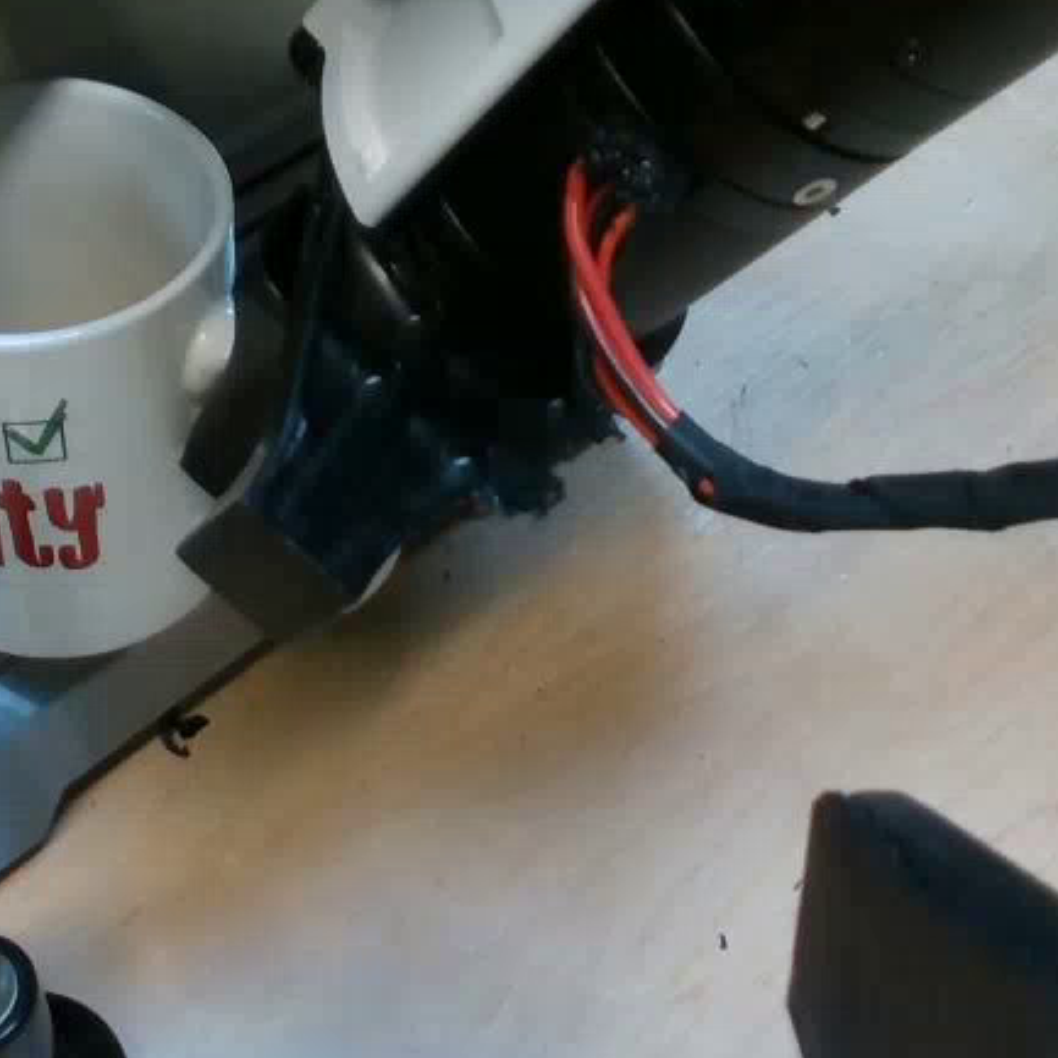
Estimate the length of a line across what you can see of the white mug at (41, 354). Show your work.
Real size ≈ 12.2 cm
Edges: (21, 86), (65, 656)
Size in pixels = sqrt((65 - 21)^2 + (656 - 86)^2) = 572 px
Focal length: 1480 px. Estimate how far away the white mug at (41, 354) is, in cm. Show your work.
Depth = focal length * real size / size in pixels = 1480 * 12.2 / 572 = 31.6 cm
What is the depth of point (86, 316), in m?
0.339
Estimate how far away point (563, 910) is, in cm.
36.5
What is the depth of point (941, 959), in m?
0.096
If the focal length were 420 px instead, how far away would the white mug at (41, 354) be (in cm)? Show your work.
Depth = focal length * real size / size in pixels = 420 * 12.2 / 572 = 9.0 cm
